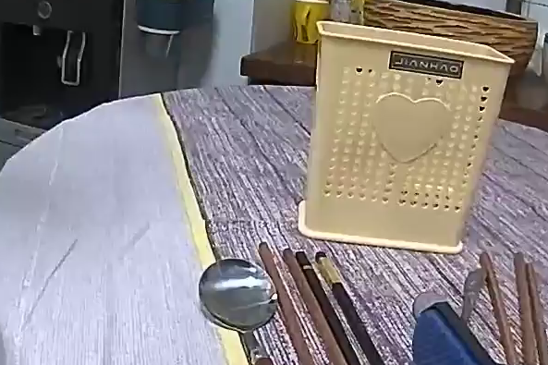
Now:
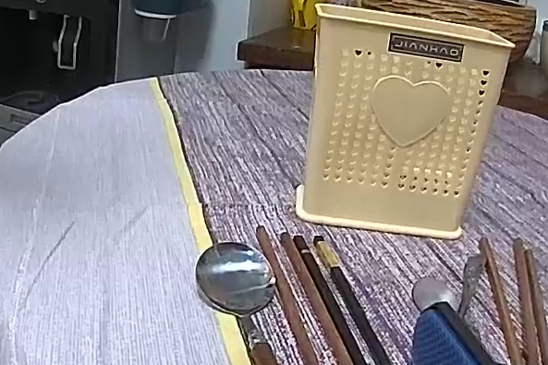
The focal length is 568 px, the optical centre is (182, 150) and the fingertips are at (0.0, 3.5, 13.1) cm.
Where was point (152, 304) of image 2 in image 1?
[156, 319]
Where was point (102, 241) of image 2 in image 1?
[106, 257]
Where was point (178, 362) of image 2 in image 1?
out of view
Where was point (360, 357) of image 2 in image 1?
out of view
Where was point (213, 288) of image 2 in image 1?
[216, 304]
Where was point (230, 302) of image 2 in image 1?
[232, 318]
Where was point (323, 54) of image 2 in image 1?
[325, 73]
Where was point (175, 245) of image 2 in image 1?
[177, 261]
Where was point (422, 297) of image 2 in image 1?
[423, 306]
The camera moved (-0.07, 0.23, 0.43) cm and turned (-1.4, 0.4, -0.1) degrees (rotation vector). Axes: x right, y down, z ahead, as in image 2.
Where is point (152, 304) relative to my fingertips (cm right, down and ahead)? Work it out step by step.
In image 1: (156, 319)
Lens distortion: small
Without the rotation = (156, 319) rotated by (1.4, -0.4, 0.1) degrees = (152, 304)
Parallax in x = 152 - 152 = 0 px, too small to triangulate
Estimated depth: about 30.9 cm
Right of the camera: about -1.7 cm
Down from the camera: about 8.6 cm
From the fingertips = (right, down, depth) - fingertips = (-1.7, 8.6, 30.9) - (0.0, 3.5, 13.1) = (-1.7, 5.1, 17.8) cm
Would the fingertips close on that exact spot? no
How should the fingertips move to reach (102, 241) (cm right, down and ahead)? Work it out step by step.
In image 1: (106, 257)
Lens distortion: small
Without the rotation = (106, 257) rotated by (1.4, -0.4, 0.1) degrees = (102, 243)
Parallax in y = 243 - 241 = 2 px, too small to triangulate
Estimated depth: about 36.6 cm
Right of the camera: about -5.3 cm
Down from the camera: about 6.0 cm
From the fingertips = (right, down, depth) - fingertips = (-5.3, 6.0, 36.6) - (0.0, 3.5, 13.1) = (-5.3, 2.5, 23.5) cm
Would the fingertips close on that exact spot? no
